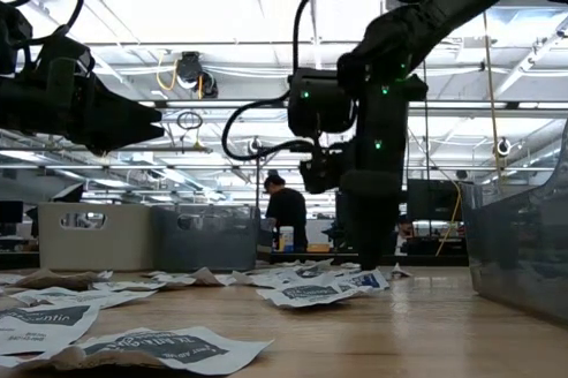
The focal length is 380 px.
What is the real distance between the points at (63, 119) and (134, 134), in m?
0.122
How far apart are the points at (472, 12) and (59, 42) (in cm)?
46.6
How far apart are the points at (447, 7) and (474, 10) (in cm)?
4.1
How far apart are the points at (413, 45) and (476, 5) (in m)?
0.094
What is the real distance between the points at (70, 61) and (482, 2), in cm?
43.3
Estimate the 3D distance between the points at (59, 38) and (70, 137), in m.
0.108
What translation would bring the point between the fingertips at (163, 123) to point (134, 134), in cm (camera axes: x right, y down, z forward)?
-4.6, 0.9, 1.8
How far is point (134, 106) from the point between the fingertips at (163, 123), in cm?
5.0
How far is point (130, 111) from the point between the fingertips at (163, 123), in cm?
5.3
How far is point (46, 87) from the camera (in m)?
0.348
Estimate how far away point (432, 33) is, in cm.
41.7
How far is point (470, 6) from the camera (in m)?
0.417
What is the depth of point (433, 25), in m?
0.408
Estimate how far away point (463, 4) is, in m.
0.412
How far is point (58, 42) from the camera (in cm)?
41.5
